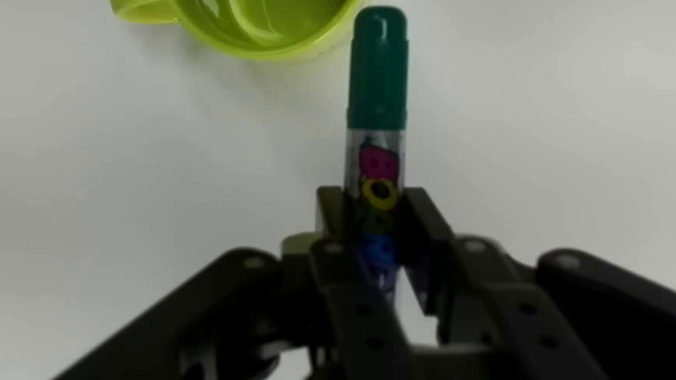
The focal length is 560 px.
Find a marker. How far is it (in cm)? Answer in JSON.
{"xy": [378, 66], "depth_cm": 15.8}
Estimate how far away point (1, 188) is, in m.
0.36
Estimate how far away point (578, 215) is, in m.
0.29
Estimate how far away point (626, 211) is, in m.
0.29
